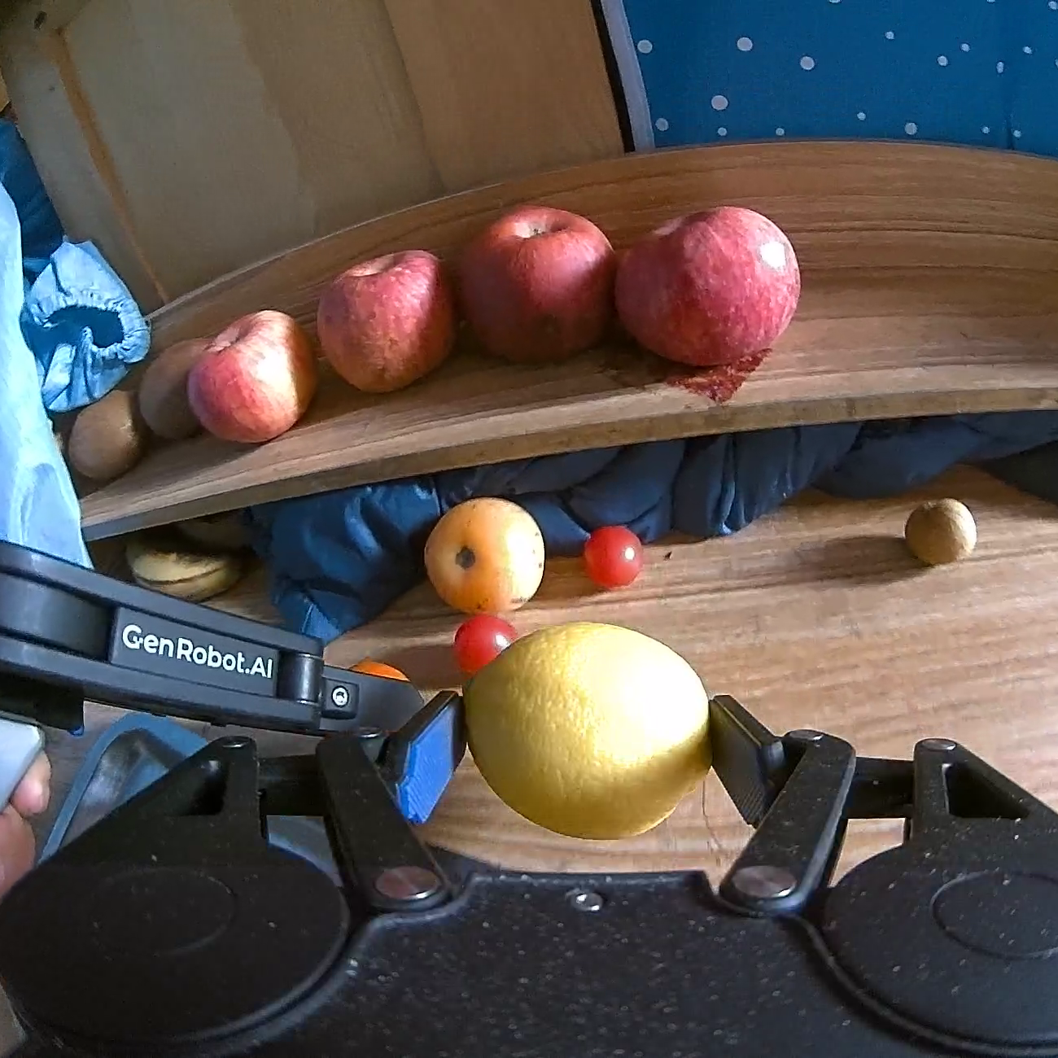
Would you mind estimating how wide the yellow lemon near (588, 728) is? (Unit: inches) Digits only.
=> 2.0
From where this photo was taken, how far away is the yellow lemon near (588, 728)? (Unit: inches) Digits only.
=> 4.4
